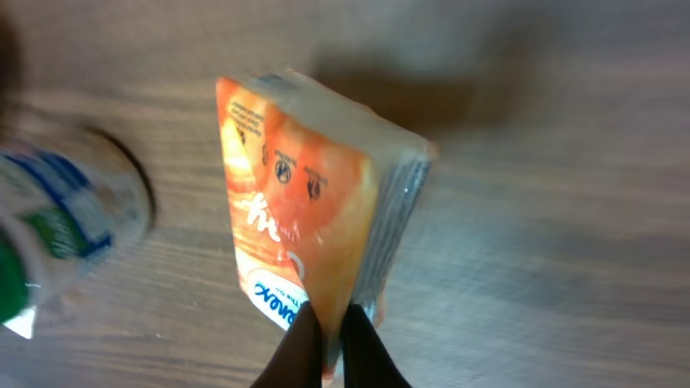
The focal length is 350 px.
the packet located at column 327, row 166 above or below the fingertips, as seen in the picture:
above
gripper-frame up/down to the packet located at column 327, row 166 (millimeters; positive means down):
-45
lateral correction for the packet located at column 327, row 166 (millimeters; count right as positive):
-3
